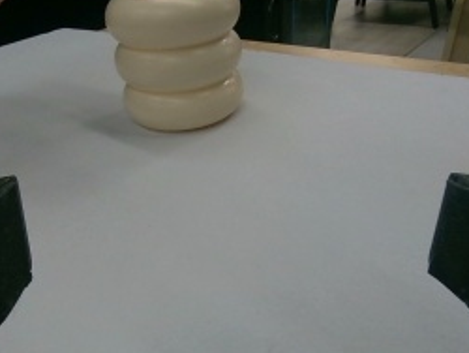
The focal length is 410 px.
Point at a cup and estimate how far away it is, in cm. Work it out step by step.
Pixel: (179, 44)
Opposite edges: (117, 66), (241, 44)
Apparent size = sqrt((241 - 117)^2 + (66 - 44)^2) = 126 px
Actual size: about 9.7 cm
Distance = focal length * actual size / apparent size = 410 * 9.7 / 126 = 31.6 cm
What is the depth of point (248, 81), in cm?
41.1
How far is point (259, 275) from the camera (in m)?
0.194
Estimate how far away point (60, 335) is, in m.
0.177
